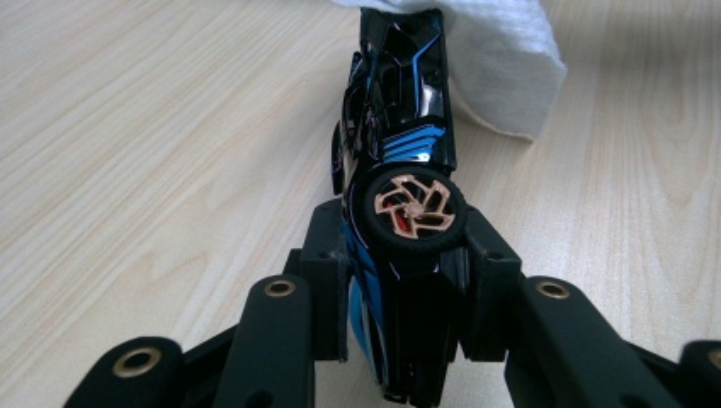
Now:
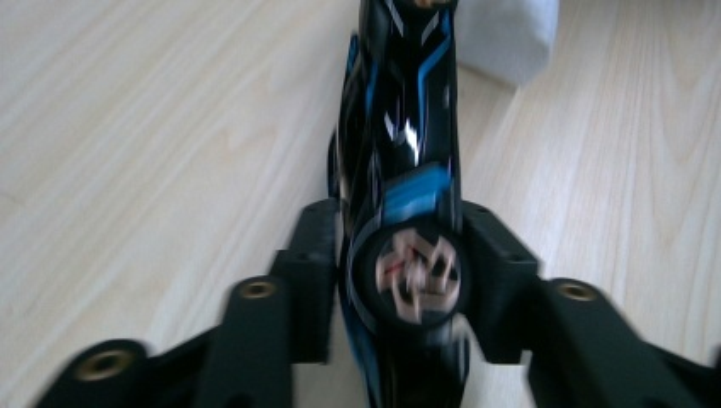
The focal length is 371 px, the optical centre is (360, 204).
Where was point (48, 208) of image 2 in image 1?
out of view
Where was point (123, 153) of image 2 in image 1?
[30, 280]
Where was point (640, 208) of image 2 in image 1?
hidden
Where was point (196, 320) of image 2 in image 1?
out of view
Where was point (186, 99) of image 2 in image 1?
[117, 215]
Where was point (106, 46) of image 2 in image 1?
[48, 153]
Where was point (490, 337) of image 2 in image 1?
on the gripper
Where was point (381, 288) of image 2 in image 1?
moved
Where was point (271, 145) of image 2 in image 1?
[200, 273]
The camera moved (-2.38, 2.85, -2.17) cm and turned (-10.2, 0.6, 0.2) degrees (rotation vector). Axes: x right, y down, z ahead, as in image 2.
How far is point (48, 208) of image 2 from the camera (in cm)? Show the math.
In image 1: out of view, so can't triangulate
Depth ≈ 16.1 cm
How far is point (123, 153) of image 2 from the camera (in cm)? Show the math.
In image 1: (30, 280)
Lens distortion: small
With the camera's turn undone = (30, 280) rotated by (10.2, -0.6, -0.2) degrees = (30, 214)
Parallax in x = 30 - 123 = -93 px
Pixels from centre = 30 - 360 = -330 px
Depth = (focal length * move right - pixels from centre * move ahead) / parallax = (371 * (-2.38) - (-330) * (-2.17)) / (-93) = (-882.98 - 716.1) / (-93) = -1599.08 / (-93) = 17.2 cm
